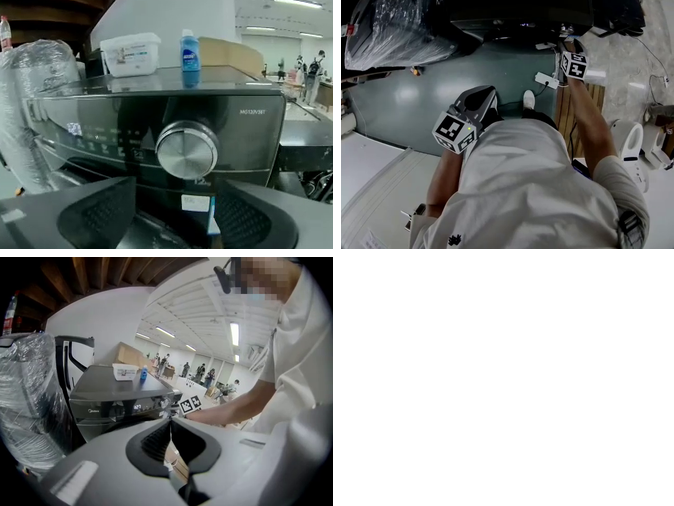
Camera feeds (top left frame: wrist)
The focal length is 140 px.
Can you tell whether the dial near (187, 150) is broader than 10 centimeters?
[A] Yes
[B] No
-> B
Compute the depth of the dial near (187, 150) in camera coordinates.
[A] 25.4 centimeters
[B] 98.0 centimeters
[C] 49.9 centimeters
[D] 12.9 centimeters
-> D
